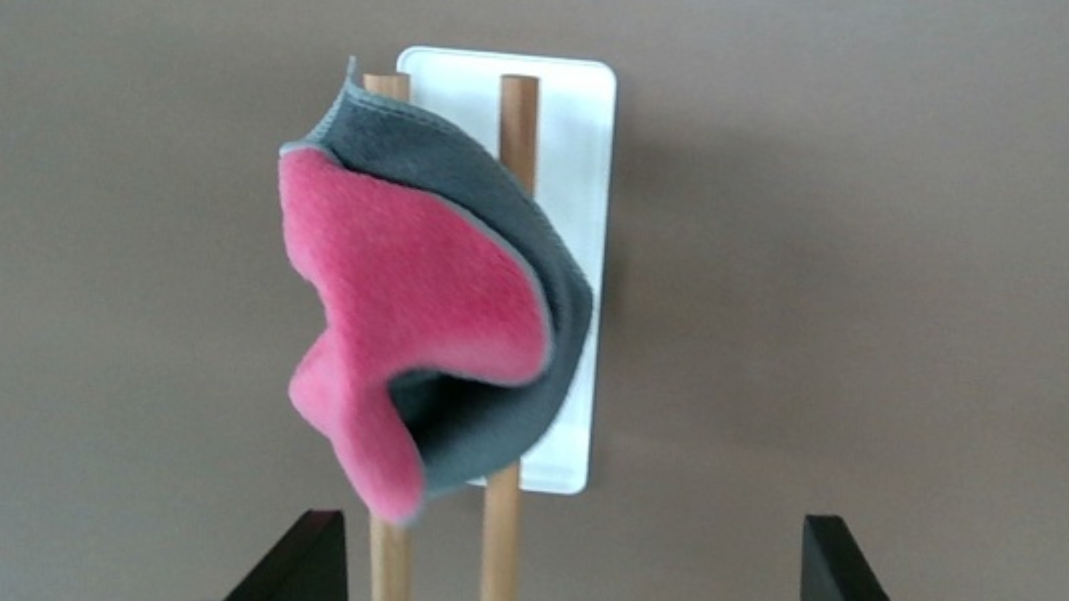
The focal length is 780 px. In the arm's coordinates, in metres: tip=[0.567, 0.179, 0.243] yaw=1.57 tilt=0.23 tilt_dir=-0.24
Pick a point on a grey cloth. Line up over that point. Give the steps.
Grey cloth: pixel (471, 428)
Where the gripper would land: (631, 210)
Offset right in the picture ~ -0.051 m
Offset up in the picture ~ -0.039 m
Picture right, in the arm's axes = (cos(yaw), sin(yaw)) = (cos(1.57), sin(1.57)) = (0.001, 1.000)
Picture up, in the arm's axes = (-sin(yaw), cos(yaw)) = (-1.000, 0.001)
Move = offset right * picture right + offset up * picture up = -0.051 * (0.001, 1.000) + (-0.039) * (-1.000, 0.001) = (0.039, -0.051) m
Goal = tip + move = (0.567, 0.179) + (0.039, -0.051) = (0.606, 0.128) m
Distance to move = sqrt(0.039**2 + (-0.051)**2) = 0.064 m
Lined up to begin with (within 0.02 m)? 0.064 >= 0.02, so no
